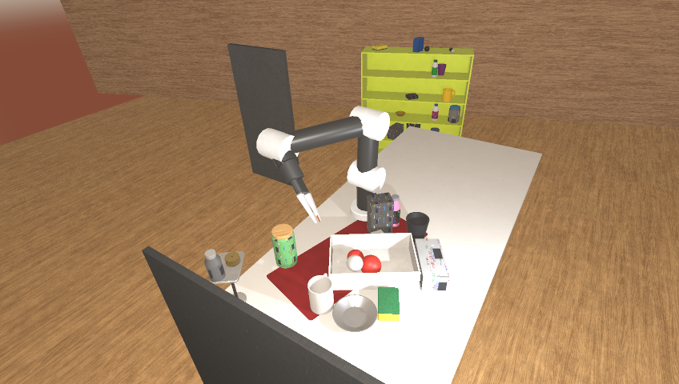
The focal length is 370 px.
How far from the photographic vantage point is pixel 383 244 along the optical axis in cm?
138.9

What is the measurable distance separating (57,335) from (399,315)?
188.4cm

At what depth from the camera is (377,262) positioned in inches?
49.37

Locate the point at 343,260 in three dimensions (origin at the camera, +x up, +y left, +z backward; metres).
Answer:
(-0.252, -0.016, -1.358)

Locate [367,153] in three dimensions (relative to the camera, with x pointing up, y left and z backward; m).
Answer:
(0.148, -0.108, -1.401)

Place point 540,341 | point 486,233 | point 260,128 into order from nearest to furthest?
point 486,233 < point 540,341 < point 260,128

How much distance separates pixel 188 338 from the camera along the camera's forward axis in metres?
1.137

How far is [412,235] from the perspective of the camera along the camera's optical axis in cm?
139.1

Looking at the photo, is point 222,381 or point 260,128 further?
point 260,128

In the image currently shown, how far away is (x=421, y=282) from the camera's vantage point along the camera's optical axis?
1223 millimetres

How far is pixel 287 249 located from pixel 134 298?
136.0 centimetres

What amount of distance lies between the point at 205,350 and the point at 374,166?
854mm

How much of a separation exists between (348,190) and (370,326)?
30.31 inches

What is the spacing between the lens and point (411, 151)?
203.9 cm

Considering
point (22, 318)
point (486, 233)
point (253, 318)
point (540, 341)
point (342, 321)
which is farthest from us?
point (22, 318)

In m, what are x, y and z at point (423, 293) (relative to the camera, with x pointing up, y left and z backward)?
(-0.336, -0.278, -1.224)

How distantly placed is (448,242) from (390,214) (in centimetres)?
25.4

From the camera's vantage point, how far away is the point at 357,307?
1.182 meters

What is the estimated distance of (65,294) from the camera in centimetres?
215.9

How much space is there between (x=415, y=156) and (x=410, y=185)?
0.290 metres

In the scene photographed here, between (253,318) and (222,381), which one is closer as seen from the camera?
(253,318)

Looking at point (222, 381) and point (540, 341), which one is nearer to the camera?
point (222, 381)

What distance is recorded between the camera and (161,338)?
1893 mm
